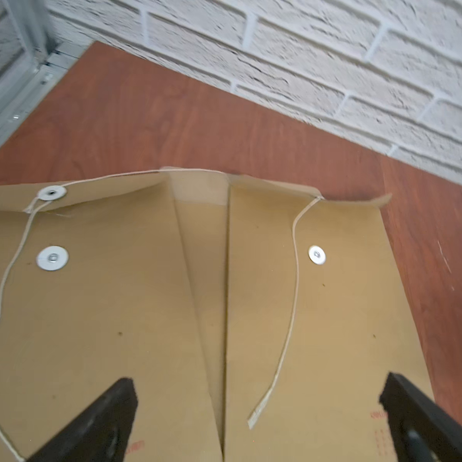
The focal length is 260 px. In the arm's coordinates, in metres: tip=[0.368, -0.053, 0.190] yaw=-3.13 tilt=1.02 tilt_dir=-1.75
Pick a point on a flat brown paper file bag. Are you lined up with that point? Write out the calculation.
Flat brown paper file bag: at (338, 312)
Where the gripper would land, going straight down: (206, 394)
Offset right in the image ≈ 0.150 m
Offset up in the image ≈ 0.081 m
Image right, in the arm's axes = (cos(yaw), sin(yaw)) = (cos(-3.13), sin(-3.13)) = (-1.000, -0.012)
Image up, in the arm's axes = (-sin(yaw), cos(yaw)) = (0.012, -1.000)
Move = offset right · image right + offset up · image up = 0.150 · (-1.000, -0.012) + 0.081 · (0.012, -1.000) = (-0.149, -0.083) m
Target = tip + move = (0.368, -0.053) + (-0.149, -0.083) = (0.219, -0.136) m
Length of the move = √((-0.149)² + (-0.083)²) = 0.171 m
Lined up (within 0.02 m)? 0.171 ≥ 0.02, so no
